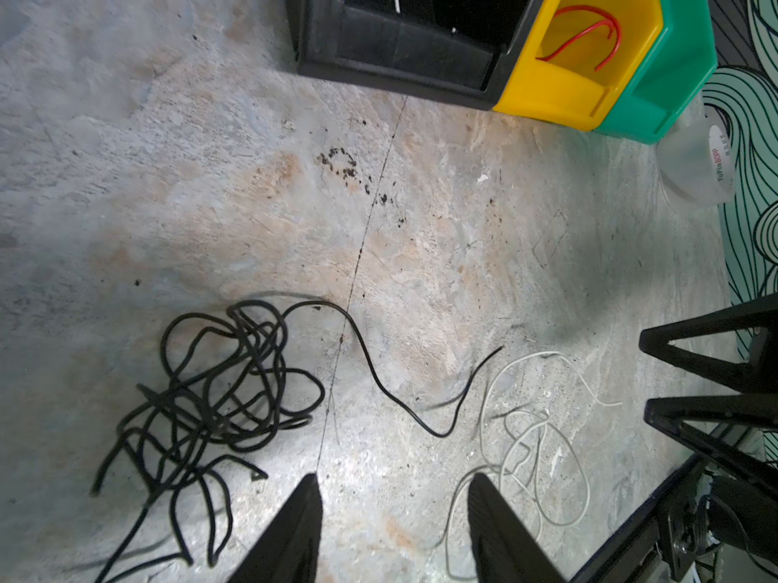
Input: To line up with the green plastic bin located at [678, 67], should the gripper sidestep left or right?
Output: Right.
Input: Say left or right: where is the yellow bin located at [557, 90] relative to the gripper in the picture?
Output: Right.
Input: Should the gripper move down or up in the image to line up with the yellow bin located at [557, 90]?
Output: Up.
